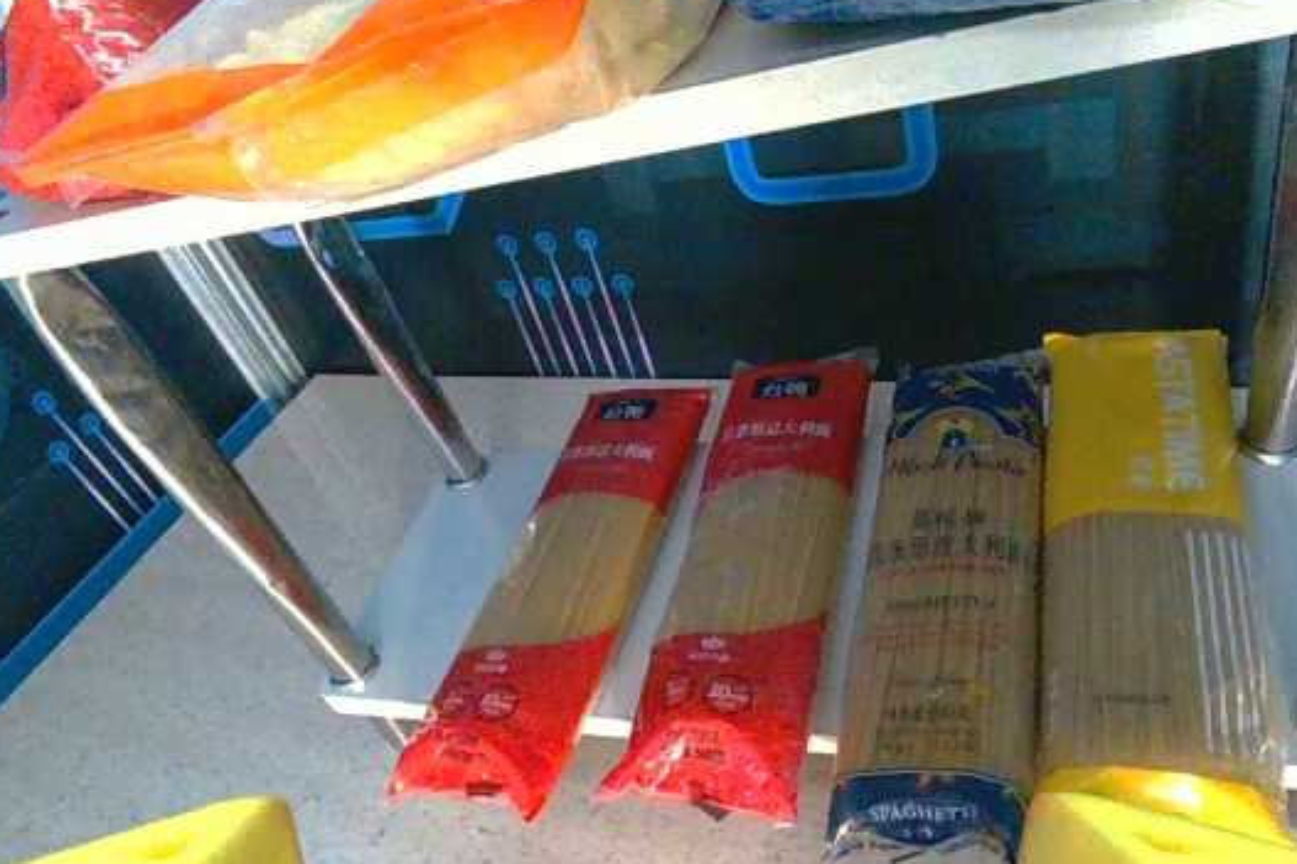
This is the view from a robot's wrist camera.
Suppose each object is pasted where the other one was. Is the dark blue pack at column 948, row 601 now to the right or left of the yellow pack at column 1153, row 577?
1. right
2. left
1
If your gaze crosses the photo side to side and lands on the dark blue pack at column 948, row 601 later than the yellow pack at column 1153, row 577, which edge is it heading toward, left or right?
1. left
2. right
1
